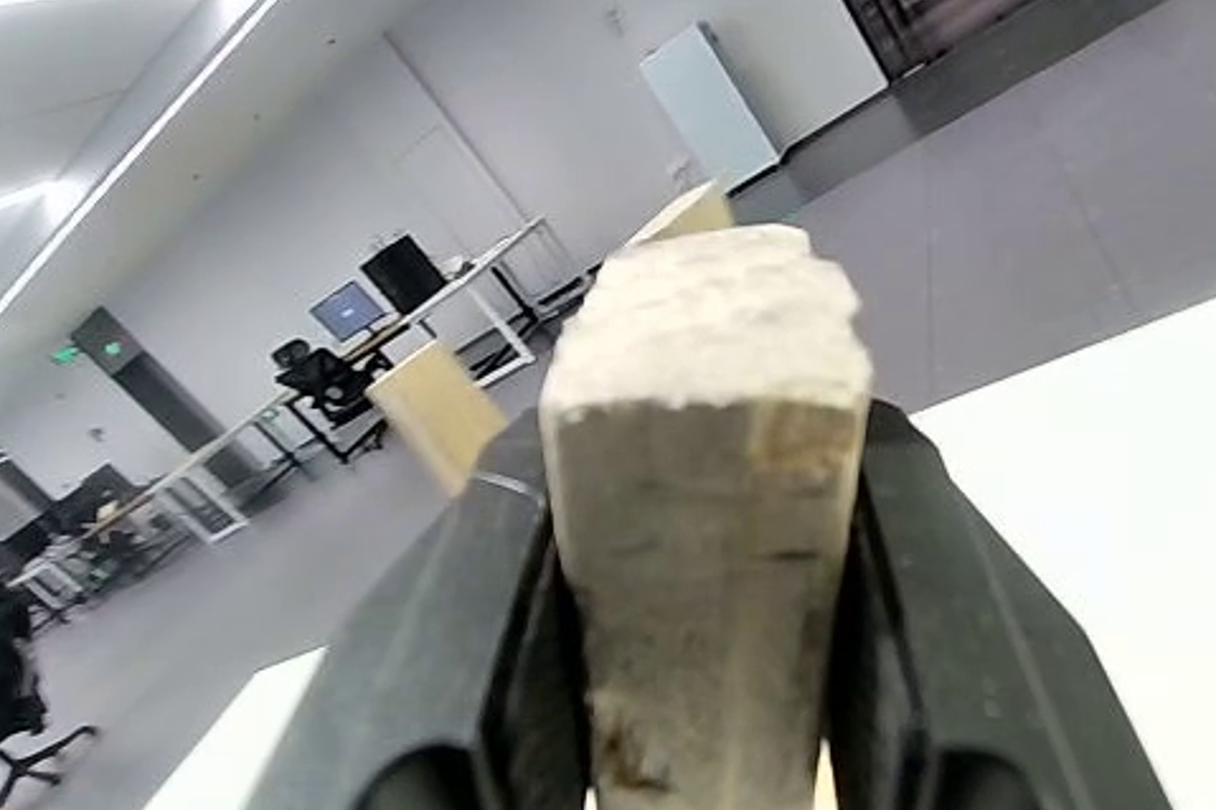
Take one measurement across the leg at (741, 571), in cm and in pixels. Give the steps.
Real size ≈ 2.4 cm
Edges: (562, 571), (841, 571)
Size in the image = 841 - 562 = 279 px
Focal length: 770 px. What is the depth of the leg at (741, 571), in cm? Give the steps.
Depth = focal length * real size / size in the image = 770 * 2.4 / 279 = 6.6 cm
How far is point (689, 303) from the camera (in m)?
0.069
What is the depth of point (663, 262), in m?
0.078
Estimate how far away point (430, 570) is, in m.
0.062
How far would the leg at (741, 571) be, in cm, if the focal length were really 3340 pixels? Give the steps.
Depth = focal length * real size / size in the image = 3340 * 2.4 / 279 = 28.7 cm
